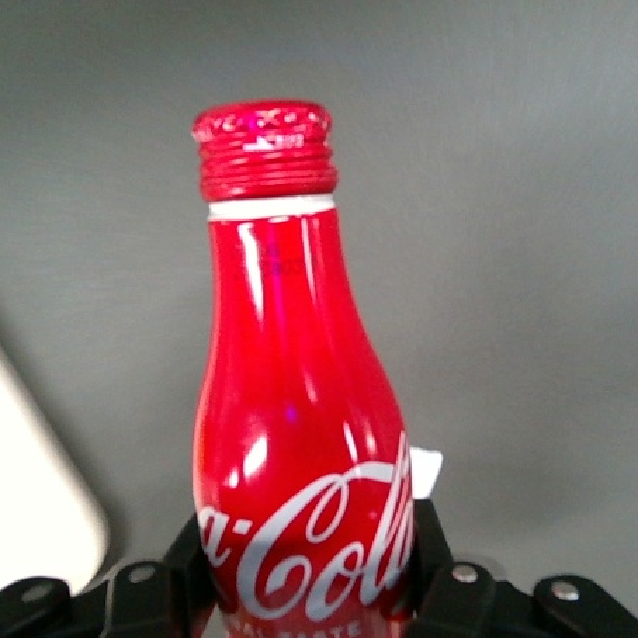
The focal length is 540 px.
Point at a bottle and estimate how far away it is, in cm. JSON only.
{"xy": [302, 456], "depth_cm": 11.0}
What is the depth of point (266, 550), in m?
0.114
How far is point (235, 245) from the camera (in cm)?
10.9
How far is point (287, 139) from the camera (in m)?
0.105
